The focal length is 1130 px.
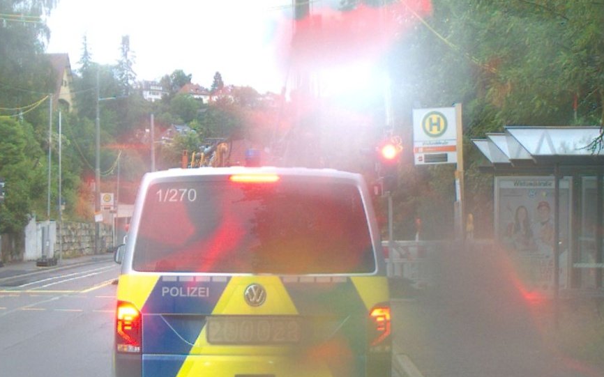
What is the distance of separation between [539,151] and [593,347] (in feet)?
12.9

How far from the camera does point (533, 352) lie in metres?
13.6

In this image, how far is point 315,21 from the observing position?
192ft

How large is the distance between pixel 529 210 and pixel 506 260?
892 mm

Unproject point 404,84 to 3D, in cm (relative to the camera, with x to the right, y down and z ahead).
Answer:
(304, -296, 3413)

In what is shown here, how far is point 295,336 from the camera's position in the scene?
22.9ft

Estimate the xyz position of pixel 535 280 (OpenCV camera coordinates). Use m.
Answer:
(3.96, 1.50, 19.35)

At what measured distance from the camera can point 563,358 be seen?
12.9 meters

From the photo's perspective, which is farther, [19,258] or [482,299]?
[19,258]

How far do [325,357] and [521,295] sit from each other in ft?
42.2

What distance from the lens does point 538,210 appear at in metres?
19.4

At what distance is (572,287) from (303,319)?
11575 millimetres

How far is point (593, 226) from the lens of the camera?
19.3 metres

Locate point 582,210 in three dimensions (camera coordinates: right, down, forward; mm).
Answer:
(4736, 357, 19392)

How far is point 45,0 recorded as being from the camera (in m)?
62.7

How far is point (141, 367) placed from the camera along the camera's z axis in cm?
692

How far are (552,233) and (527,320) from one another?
8.67 ft

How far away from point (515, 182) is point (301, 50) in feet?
131

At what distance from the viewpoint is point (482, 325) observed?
16767 mm
